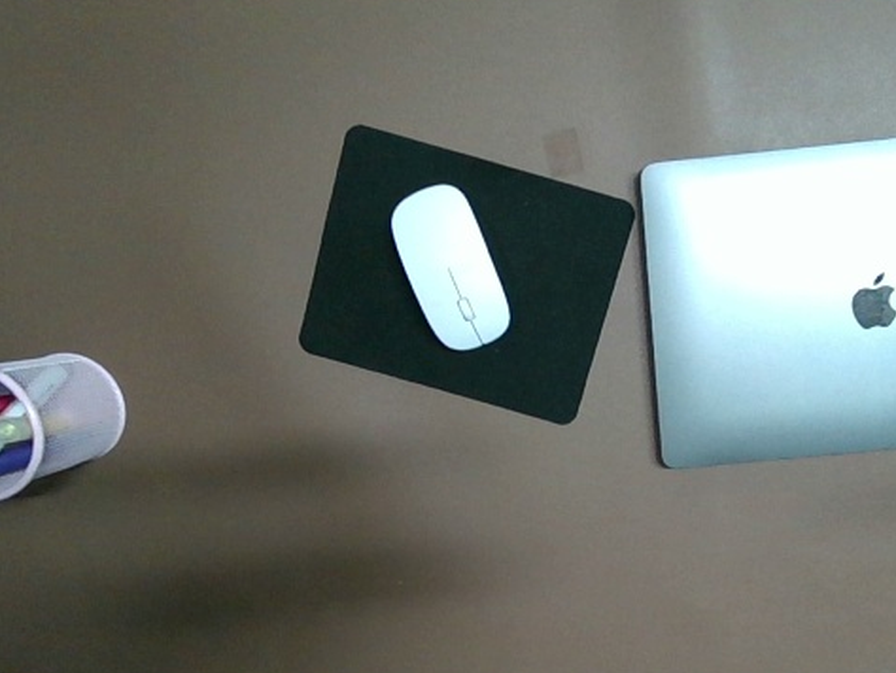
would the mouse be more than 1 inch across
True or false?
true

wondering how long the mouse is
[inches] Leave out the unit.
4.4

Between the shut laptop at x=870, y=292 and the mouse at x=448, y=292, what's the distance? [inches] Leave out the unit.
11.3

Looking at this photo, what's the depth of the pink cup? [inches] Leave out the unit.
18.7

